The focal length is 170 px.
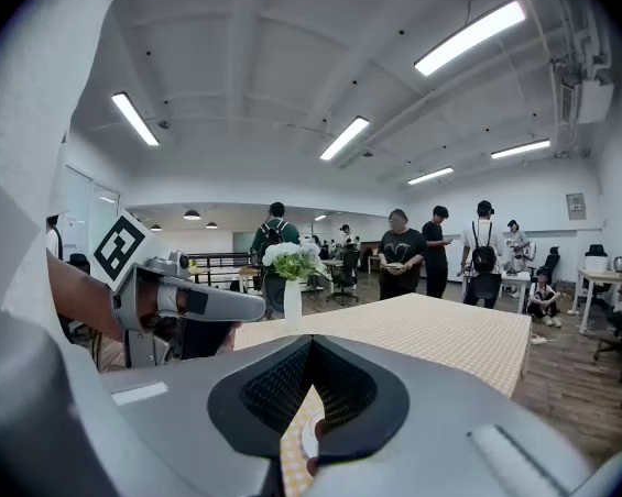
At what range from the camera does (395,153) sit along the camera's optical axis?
3501 millimetres

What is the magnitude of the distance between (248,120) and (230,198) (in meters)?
1.66

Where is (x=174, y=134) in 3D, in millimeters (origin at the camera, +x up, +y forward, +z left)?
(2445, 2563, 2918)

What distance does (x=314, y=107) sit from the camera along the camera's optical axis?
8.182 feet

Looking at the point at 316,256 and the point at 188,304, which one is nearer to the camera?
the point at 188,304

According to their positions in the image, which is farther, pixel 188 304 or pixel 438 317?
pixel 438 317

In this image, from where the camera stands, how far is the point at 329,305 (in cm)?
311.1

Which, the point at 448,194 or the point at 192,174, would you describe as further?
the point at 448,194

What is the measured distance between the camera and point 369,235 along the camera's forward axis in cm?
569.2

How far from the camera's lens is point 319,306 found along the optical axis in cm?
308.5

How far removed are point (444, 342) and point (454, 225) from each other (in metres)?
5.03

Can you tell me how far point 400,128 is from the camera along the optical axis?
98.17 inches

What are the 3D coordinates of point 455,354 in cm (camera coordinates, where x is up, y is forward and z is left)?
(-33.3, 36.7, -45.3)

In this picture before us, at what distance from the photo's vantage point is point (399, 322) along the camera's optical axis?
671 mm

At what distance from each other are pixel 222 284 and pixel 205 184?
84.28 inches

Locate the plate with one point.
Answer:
(306, 435)

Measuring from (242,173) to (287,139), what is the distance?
4.147 feet

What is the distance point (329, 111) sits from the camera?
2.50 metres
